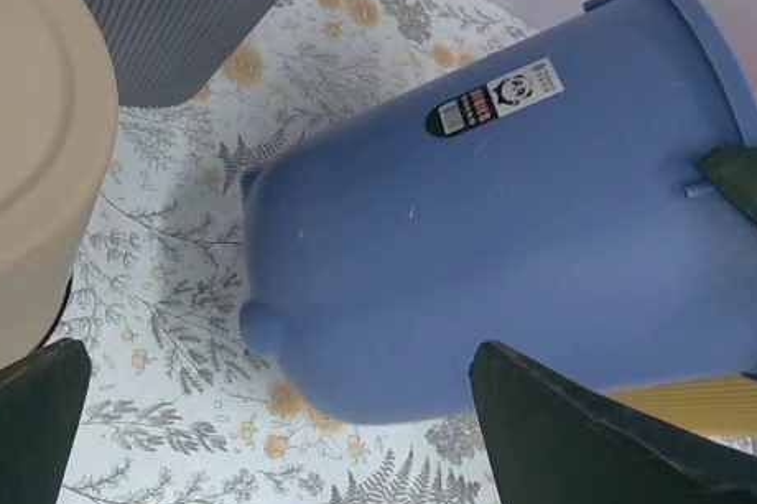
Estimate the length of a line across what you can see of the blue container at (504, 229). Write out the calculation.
Physical size ≈ 23.7 cm
Opposite edges: (246, 229), (704, 176)
Apparent size = √((704 − 246)² + (229 − 176)²) = 461 px
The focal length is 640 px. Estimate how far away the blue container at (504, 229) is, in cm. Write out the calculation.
Distance = focal length × physical size / apparent size = 640 × 23.7 / 461 = 32.9 cm
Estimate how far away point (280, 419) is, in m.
0.511
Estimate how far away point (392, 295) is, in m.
0.338
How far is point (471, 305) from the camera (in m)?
0.326
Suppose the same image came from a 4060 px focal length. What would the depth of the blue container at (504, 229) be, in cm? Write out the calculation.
Distance = focal length × physical size / apparent size = 4060 × 23.7 / 461 = 208.7 cm
